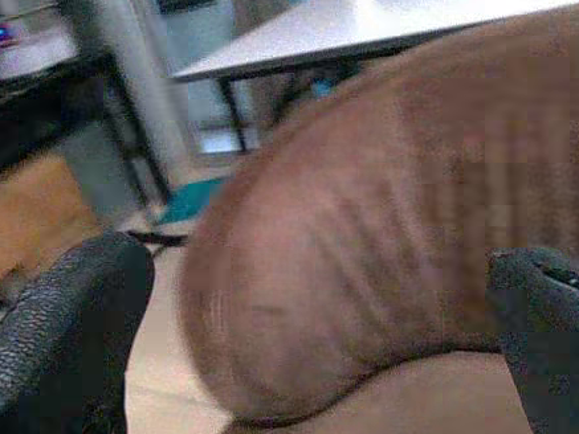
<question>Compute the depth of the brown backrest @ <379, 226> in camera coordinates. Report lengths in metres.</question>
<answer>0.620 m.</answer>
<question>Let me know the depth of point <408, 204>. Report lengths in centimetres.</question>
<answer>61.6 cm.</answer>
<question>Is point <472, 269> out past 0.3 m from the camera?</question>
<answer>Yes.</answer>
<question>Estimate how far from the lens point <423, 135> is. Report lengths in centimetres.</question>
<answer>61.1 cm.</answer>
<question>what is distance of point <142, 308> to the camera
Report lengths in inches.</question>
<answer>3.7 in.</answer>
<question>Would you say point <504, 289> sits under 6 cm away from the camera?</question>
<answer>No.</answer>
